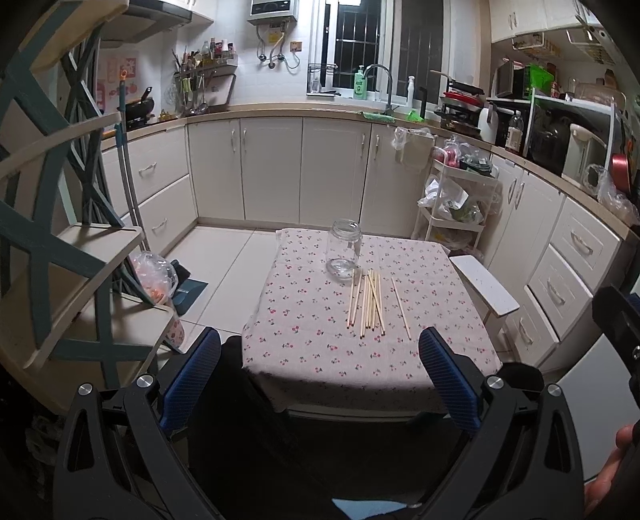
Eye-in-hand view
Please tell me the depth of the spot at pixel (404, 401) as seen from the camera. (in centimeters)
38.2
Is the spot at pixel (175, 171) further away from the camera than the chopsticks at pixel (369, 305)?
yes
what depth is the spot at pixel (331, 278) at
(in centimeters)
59.7
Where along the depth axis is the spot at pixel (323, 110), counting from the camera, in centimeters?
114.1
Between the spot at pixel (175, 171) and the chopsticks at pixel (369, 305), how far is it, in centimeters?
136.1
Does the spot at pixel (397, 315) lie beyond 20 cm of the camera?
yes
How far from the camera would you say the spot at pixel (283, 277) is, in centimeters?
58.8
